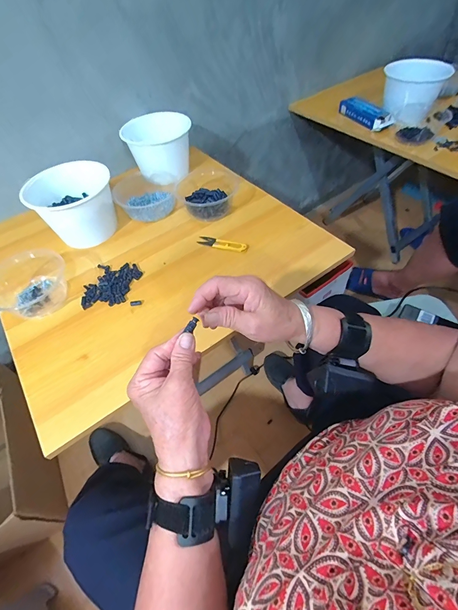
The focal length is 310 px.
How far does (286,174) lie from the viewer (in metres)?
1.12

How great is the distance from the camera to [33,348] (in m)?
0.48

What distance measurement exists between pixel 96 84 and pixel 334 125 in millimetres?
566

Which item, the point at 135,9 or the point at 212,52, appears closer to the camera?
the point at 135,9

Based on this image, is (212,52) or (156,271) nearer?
(156,271)

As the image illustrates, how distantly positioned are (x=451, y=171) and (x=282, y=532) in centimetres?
73.2

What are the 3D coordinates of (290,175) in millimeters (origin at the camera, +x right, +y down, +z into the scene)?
(225, -479, 1128)

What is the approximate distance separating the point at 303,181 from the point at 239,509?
1159 millimetres

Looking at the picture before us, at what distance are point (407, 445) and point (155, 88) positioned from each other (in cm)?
80.9

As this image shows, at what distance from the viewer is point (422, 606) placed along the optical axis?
151mm

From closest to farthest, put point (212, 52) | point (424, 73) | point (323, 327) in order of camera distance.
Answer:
point (323, 327)
point (424, 73)
point (212, 52)

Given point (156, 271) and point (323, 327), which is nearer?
point (323, 327)

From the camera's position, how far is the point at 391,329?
325 mm

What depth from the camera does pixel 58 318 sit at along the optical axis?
52.0cm

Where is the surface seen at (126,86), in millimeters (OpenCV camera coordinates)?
(-224, -476, 667)

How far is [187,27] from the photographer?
24.99 inches

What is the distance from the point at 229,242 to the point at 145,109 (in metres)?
0.41

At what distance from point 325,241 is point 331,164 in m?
0.71

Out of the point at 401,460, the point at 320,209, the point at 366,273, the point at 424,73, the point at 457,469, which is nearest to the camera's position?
the point at 457,469

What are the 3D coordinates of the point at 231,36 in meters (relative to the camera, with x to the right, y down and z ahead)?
(0.006, -0.615, 0.699)

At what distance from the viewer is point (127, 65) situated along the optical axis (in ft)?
2.11

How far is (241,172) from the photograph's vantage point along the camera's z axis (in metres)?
0.99

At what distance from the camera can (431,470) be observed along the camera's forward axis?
20.4 cm
